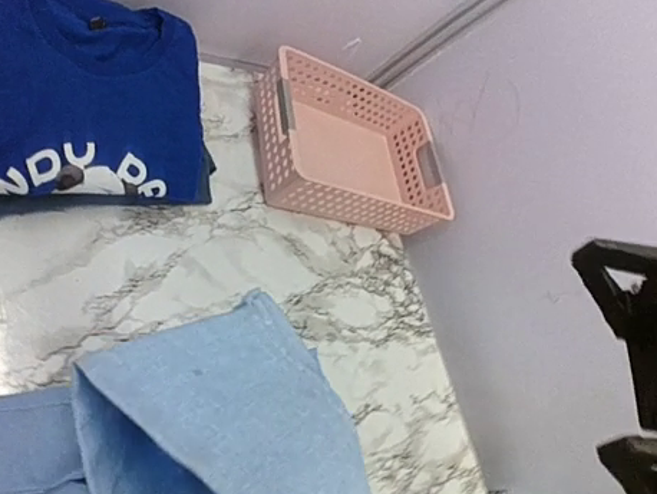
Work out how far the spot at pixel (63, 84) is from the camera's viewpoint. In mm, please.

370 millimeters from the camera.

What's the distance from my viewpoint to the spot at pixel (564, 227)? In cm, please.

Around 60.8 centimeters.

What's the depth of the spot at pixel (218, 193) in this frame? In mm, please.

About 548 millimeters.

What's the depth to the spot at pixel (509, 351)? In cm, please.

It's roughly 66.8 centimeters from the lens.

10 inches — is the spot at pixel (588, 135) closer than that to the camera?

Nope.

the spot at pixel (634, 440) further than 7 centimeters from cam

Yep.

